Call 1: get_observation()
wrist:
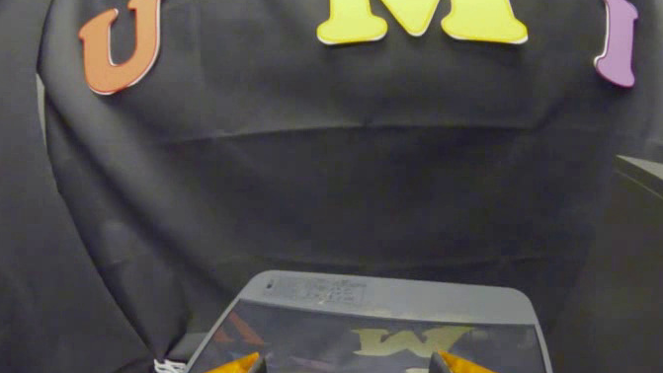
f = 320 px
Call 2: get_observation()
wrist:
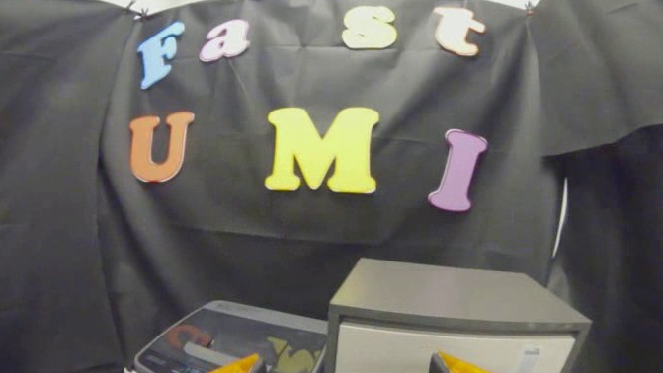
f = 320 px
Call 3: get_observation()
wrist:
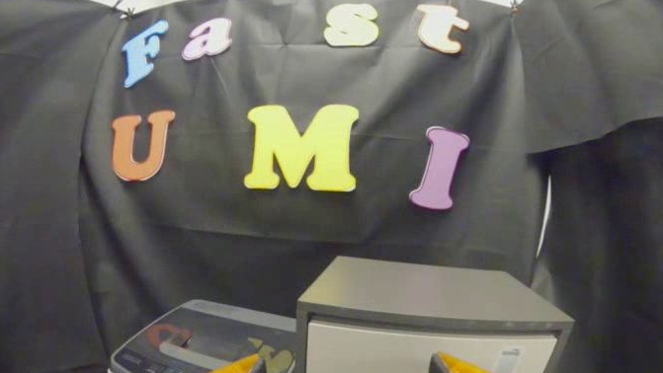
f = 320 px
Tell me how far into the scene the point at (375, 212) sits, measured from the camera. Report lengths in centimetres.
about 96.8 cm
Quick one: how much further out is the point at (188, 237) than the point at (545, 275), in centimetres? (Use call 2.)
about 31.1 cm
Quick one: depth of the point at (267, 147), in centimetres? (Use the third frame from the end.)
about 60.9 cm
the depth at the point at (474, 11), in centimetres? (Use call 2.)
about 95.9 cm
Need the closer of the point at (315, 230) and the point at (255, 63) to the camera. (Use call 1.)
the point at (255, 63)
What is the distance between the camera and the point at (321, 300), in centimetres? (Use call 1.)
about 30.4 cm
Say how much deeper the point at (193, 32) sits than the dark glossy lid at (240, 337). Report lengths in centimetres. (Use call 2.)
about 51.6 cm
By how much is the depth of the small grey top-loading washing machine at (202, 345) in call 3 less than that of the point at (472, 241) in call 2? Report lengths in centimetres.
35.0 cm
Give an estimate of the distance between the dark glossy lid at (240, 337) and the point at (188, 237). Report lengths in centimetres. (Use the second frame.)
about 59.2 cm
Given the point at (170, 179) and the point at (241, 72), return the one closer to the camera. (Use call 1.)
the point at (241, 72)
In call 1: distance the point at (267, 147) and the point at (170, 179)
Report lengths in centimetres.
about 27.2 cm
